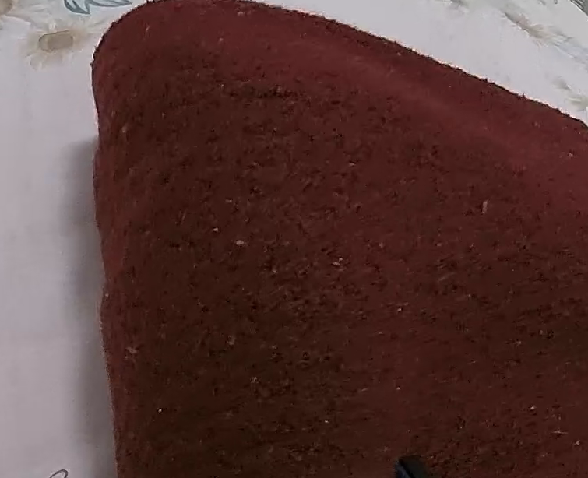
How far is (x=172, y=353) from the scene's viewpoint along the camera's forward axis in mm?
98

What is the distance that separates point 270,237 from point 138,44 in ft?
0.272

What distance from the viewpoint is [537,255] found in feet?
0.408

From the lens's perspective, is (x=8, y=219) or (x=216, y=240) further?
(x=8, y=219)

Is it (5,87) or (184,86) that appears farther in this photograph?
(5,87)

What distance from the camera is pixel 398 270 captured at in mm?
114

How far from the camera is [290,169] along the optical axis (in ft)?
0.388

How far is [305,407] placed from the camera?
0.303ft

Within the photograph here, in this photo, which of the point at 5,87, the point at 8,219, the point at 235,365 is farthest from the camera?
the point at 5,87

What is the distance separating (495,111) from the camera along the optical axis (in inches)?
6.91

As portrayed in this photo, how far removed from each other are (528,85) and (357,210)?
0.345 metres

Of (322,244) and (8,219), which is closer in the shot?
(322,244)

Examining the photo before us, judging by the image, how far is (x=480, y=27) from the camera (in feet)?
1.400

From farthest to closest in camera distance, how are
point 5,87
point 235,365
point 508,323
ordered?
point 5,87
point 508,323
point 235,365

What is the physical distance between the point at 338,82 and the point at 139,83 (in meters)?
0.058

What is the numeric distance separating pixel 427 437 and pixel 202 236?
6.9cm

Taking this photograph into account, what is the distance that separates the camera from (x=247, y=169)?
0.382ft

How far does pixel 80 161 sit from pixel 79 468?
13.1 cm

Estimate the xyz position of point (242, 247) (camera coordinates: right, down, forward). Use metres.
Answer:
(-0.011, 0.002, 0.107)

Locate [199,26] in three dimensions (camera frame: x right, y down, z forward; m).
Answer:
(-0.026, -0.070, 0.143)

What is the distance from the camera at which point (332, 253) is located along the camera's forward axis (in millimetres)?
109

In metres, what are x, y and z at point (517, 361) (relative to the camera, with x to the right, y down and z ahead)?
(0.061, 0.029, 0.115)

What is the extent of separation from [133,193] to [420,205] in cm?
7.5
